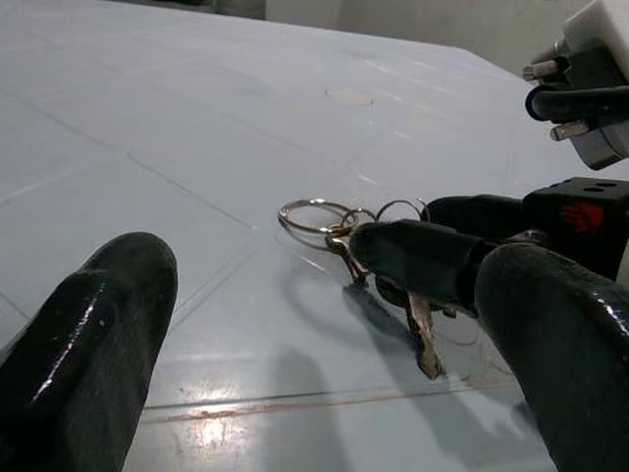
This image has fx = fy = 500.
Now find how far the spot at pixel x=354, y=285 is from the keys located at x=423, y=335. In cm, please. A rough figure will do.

About 4 cm.

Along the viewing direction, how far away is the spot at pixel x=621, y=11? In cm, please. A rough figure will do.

I'd say 14 cm.

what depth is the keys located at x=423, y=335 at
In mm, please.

The keys located at x=423, y=335 sits about 202 mm away.

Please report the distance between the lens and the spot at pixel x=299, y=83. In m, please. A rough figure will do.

Around 0.51 m.

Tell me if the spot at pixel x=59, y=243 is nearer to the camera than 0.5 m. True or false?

True

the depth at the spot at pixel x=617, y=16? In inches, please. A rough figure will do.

About 5 in.

